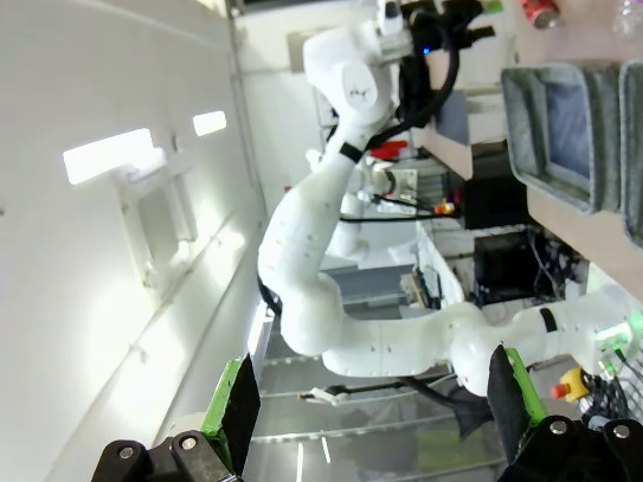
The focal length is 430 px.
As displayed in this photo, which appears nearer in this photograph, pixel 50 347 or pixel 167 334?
pixel 50 347

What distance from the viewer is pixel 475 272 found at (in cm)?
273.4

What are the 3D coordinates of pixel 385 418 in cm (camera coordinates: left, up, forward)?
(-59.7, -168.0, 386.8)

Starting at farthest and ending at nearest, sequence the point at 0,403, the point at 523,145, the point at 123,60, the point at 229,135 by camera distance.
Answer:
the point at 229,135 > the point at 123,60 > the point at 0,403 > the point at 523,145

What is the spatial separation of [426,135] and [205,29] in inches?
134.53

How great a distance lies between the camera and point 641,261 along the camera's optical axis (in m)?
0.507

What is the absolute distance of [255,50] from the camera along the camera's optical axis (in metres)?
5.621

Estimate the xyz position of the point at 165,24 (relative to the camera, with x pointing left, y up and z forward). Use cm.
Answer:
(137.8, 189.2, 332.5)

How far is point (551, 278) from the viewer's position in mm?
2499

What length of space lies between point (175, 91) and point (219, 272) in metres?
1.685

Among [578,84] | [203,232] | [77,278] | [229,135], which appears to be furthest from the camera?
[229,135]

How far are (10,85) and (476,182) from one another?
214.7 centimetres

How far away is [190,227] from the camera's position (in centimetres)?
330.9

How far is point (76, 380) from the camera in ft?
5.804

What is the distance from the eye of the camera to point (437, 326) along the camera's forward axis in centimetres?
80.2

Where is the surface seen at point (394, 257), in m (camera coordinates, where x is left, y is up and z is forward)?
(-0.497, -0.112, 2.934)

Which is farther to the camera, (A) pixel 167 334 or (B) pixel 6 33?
(A) pixel 167 334

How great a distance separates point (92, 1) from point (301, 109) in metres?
3.722

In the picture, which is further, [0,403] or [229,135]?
[229,135]

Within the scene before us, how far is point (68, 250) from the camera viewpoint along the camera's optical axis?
190.8 centimetres

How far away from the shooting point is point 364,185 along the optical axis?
6.558ft

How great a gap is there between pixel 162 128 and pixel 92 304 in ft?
5.505

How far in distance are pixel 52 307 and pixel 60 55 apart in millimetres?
1340
